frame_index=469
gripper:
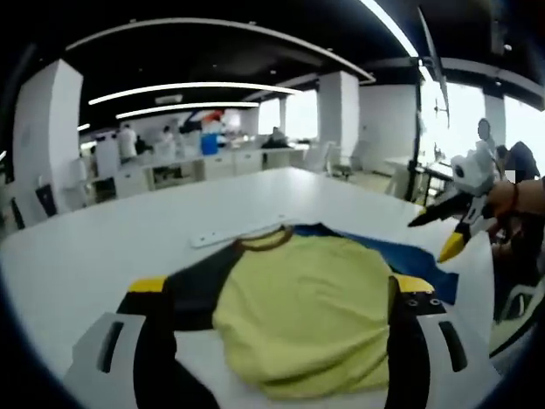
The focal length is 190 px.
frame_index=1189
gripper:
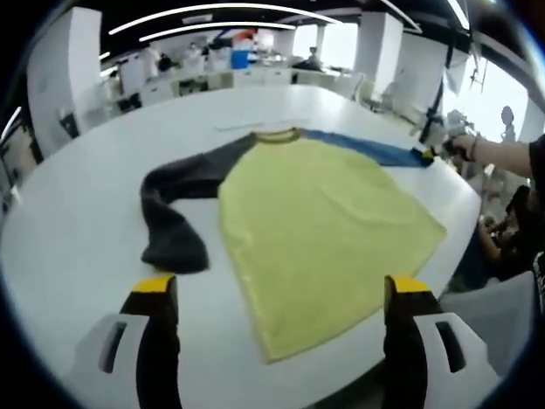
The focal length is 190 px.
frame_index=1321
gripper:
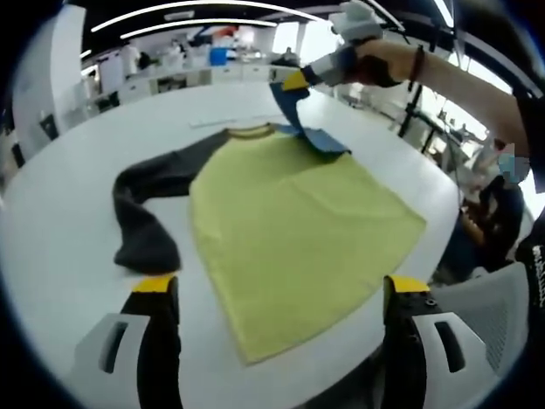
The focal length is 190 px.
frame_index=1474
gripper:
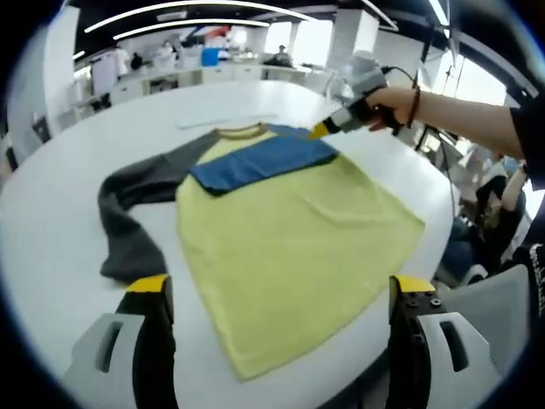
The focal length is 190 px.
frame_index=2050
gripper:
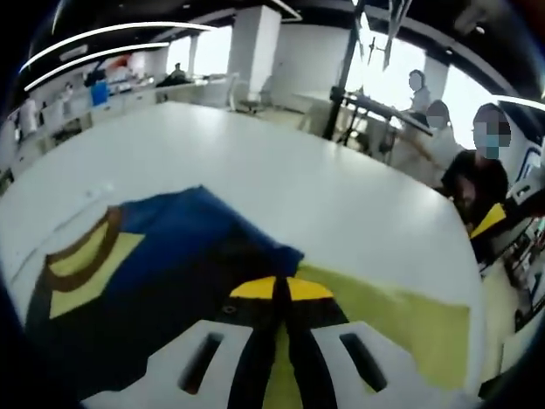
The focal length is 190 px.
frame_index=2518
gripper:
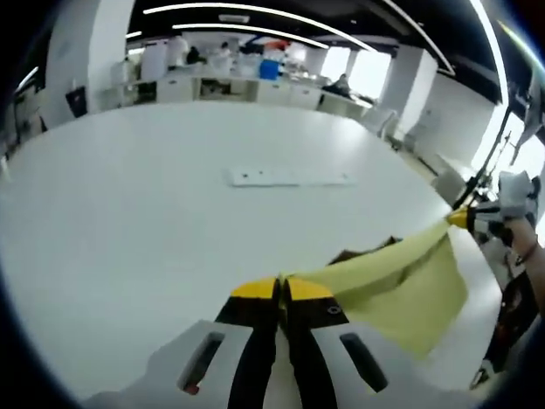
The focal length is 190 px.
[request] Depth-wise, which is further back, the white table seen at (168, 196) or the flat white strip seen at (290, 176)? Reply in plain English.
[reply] Of the white table seen at (168, 196) and the flat white strip seen at (290, 176), the camera is farther from the flat white strip.
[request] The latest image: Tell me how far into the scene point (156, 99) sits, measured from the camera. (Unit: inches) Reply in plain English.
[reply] The estimated depth of point (156, 99) from the camera is 57.6 inches.
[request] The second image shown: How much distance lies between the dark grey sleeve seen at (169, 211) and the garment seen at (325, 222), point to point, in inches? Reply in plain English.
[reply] In the real scene, the dark grey sleeve seen at (169, 211) and the garment seen at (325, 222) are separated by 8.6 inches, point to point.
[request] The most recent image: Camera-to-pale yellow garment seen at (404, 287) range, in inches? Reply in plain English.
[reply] The camera is separated from the pale yellow garment seen at (404, 287) by 7.4 inches.
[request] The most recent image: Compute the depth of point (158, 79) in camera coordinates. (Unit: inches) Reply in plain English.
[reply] By my estimate, point (158, 79) is 52.0 inches from the camera.
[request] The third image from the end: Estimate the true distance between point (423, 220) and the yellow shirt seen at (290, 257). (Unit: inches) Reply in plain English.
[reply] The estimated distance from the yellow shirt seen at (290, 257) to point (423, 220) is 11.1 inches.
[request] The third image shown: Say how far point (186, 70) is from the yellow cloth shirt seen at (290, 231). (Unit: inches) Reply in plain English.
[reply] The vector from point (186, 70) to the yellow cloth shirt seen at (290, 231) has a length of 88.6 inches.
